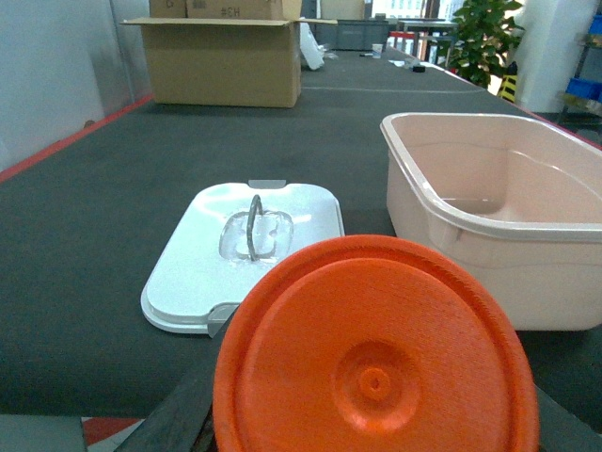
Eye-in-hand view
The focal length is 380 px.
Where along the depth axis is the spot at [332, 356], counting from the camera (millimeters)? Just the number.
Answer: 64
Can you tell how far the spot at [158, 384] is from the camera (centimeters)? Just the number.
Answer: 34.6
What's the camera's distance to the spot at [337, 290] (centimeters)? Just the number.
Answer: 6.4
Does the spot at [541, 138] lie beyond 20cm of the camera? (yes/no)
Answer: Yes.
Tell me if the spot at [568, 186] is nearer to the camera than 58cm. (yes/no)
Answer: Yes.
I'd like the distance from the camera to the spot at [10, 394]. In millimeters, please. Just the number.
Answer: 344
